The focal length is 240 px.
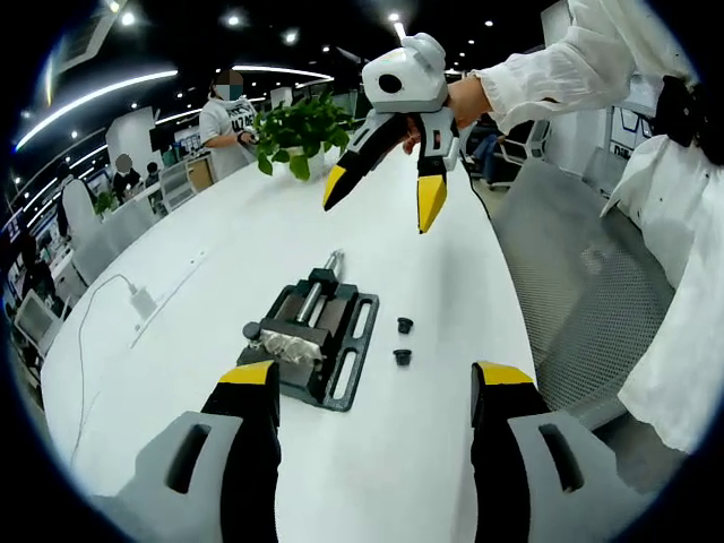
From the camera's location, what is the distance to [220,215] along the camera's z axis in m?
0.651

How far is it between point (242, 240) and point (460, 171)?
0.748 m

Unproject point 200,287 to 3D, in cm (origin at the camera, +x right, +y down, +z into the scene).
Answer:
(-31.5, 4.2, 36.5)

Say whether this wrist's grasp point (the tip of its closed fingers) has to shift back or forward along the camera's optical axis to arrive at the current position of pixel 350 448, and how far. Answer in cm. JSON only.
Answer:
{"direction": "forward", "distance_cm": 4.8}

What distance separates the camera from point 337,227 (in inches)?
19.32

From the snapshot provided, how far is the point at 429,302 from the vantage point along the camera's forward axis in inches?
11.90

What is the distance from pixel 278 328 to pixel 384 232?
0.293 meters

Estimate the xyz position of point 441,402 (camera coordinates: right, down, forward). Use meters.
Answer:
(0.069, 0.130, 0.193)

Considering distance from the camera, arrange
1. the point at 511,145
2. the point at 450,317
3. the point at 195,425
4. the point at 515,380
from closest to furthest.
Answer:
the point at 195,425
the point at 515,380
the point at 450,317
the point at 511,145

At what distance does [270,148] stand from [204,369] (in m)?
0.650

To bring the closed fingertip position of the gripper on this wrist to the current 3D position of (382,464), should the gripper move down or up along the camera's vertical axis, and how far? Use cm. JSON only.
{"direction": "down", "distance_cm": 10.9}

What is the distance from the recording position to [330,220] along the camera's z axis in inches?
20.60

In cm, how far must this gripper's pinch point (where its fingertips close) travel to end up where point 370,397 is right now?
11.3

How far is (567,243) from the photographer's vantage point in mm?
239

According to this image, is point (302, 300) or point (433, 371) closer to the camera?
point (433, 371)

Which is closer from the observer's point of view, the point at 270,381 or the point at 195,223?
the point at 270,381

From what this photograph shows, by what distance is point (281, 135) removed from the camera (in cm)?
61.0

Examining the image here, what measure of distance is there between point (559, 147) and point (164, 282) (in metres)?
2.939

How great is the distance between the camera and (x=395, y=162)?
2.992 ft

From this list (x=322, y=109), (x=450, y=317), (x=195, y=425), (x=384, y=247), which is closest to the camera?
(x=195, y=425)

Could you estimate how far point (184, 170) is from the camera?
2.222 metres

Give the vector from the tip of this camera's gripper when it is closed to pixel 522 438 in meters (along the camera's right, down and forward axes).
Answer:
(0.042, -0.007, -0.070)

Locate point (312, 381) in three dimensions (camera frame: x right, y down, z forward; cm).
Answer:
(-4.9, 10.1, 18.5)

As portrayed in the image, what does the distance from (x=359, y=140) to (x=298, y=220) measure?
1.144ft

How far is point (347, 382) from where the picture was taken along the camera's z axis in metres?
0.215

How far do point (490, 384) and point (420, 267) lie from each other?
28.9 cm

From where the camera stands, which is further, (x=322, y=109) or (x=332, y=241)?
(x=322, y=109)
